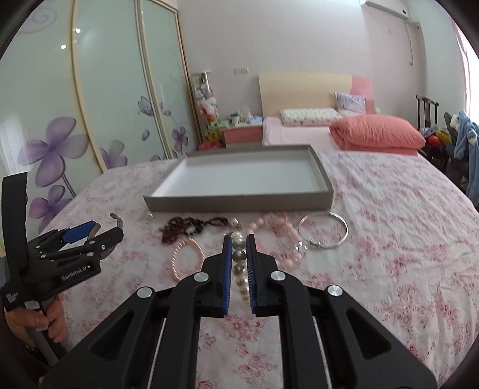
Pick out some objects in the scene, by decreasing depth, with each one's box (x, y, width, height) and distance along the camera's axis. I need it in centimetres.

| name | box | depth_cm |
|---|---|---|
| pink nightstand | [220, 122, 43, 26] | 198.5 |
| bed | [259, 72, 116, 80] | 189.1 |
| floral pillow | [335, 92, 31, 24] | 168.8 |
| floral pillow | [281, 108, 61, 18] | 161.0 |
| pink folded quilt | [330, 115, 95, 40] | 89.1 |
| white tray | [144, 146, 189, 66] | 34.8 |
| pink bead bracelet | [246, 214, 58, 56] | 24.7 |

